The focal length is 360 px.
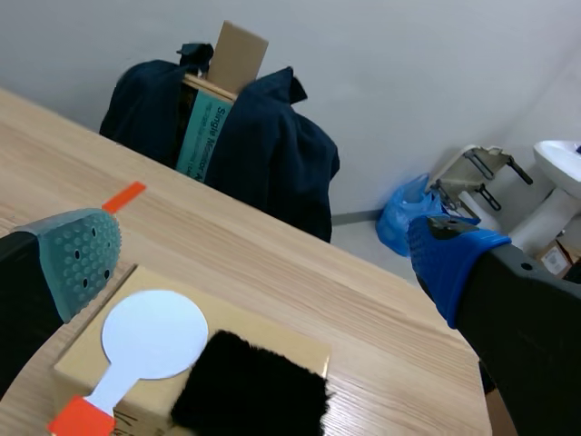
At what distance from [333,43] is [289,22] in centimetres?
18.2

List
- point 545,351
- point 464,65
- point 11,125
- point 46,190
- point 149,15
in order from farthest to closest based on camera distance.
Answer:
point 464,65, point 149,15, point 11,125, point 46,190, point 545,351

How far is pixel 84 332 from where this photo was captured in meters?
0.235

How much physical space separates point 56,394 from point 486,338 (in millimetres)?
259

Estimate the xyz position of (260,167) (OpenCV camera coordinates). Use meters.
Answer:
(-0.059, -0.081, 0.596)

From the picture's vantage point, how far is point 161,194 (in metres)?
0.507

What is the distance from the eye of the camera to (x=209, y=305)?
28.5cm

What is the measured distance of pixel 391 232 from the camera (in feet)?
6.383

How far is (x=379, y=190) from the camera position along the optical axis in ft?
6.108

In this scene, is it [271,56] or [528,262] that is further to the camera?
[271,56]

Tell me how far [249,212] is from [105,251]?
0.446 meters

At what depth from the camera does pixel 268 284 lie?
455 mm

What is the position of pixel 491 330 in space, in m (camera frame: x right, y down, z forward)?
(0.044, 0.025, 0.078)

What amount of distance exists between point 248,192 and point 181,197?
0.127 metres

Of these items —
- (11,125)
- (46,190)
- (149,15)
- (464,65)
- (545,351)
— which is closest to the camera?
(545,351)

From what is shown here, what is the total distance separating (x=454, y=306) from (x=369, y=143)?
5.028 feet

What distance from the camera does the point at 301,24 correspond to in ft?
3.419

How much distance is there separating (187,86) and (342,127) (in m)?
0.926

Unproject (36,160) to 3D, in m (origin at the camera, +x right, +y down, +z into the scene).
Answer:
(-0.347, -0.075, 0.469)

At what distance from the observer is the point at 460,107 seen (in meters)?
1.693

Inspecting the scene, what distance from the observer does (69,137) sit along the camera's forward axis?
0.528 m

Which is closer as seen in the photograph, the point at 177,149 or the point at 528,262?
the point at 528,262
